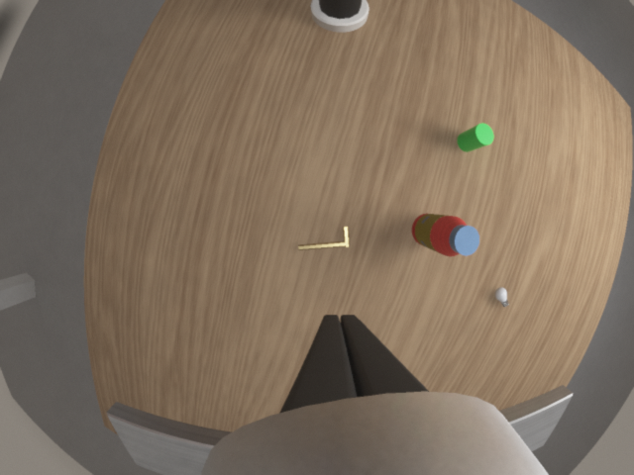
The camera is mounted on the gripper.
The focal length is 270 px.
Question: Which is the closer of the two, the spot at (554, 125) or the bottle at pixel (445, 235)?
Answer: bottle at pixel (445, 235)

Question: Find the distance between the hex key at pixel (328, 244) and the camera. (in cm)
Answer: 35.2

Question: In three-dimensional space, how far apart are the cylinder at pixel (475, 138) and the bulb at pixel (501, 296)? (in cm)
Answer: 24.2

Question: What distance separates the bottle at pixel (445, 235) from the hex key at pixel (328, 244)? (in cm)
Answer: 15.4

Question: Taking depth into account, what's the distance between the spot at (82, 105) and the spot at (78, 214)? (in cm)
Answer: 72.7

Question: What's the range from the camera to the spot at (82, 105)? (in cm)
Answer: 109.5

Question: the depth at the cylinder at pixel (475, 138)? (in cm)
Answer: 28.1

